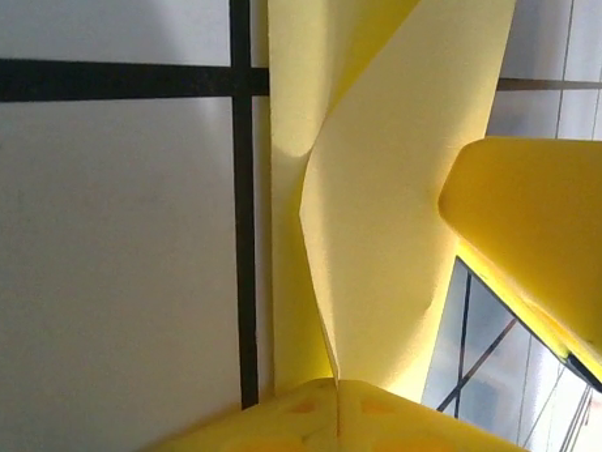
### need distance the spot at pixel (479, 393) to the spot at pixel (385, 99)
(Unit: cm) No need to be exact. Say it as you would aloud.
Fifteen centimetres.

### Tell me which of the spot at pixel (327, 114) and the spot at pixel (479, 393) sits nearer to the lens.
The spot at pixel (327, 114).

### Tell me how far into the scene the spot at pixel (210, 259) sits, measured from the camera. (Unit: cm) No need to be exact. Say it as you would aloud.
Seven centimetres.

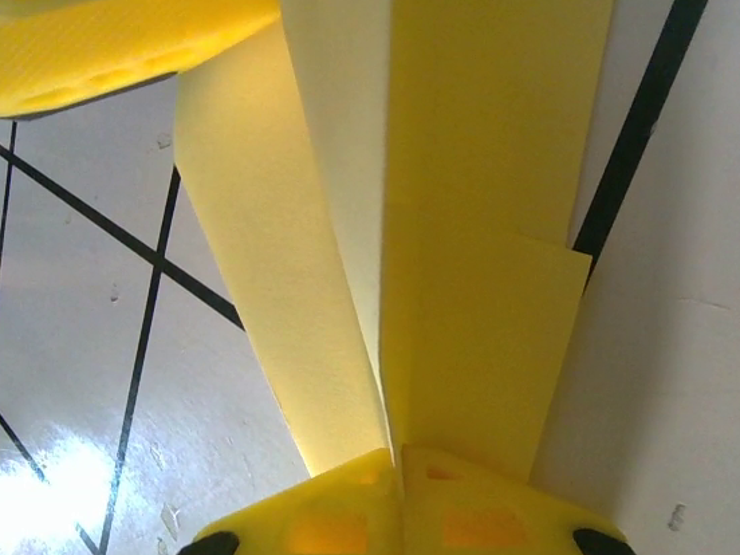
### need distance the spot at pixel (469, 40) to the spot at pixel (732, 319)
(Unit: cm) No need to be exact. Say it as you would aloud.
Six centimetres.

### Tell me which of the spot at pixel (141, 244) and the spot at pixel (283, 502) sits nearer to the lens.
The spot at pixel (283, 502).

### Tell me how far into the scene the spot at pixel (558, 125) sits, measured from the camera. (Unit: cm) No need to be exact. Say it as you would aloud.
Eight centimetres.

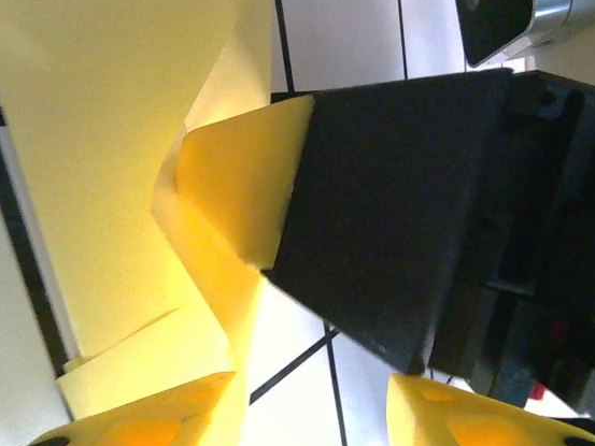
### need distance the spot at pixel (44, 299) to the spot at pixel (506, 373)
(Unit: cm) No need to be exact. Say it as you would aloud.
Ten centimetres.

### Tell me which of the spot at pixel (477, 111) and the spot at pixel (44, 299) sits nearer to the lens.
The spot at pixel (477, 111).

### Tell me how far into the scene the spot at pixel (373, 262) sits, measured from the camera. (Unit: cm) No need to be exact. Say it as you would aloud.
Seven centimetres.

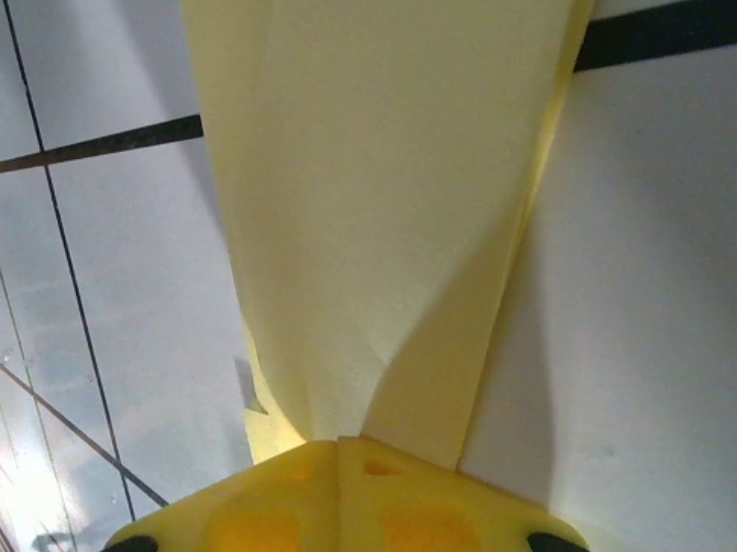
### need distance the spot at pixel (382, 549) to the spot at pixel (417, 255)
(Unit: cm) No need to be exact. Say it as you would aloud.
Three centimetres.

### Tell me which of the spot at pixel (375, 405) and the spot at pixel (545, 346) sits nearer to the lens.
The spot at pixel (545, 346).

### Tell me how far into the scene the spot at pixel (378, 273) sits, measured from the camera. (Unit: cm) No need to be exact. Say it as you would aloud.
Eight centimetres.

